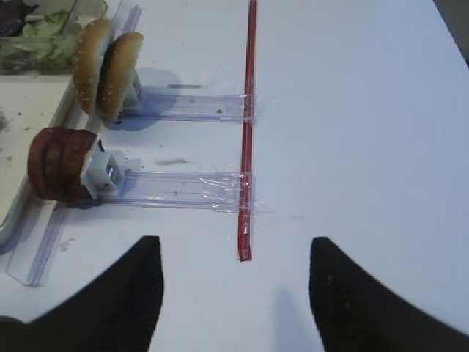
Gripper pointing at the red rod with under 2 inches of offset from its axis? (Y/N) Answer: N
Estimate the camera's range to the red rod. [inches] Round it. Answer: 13
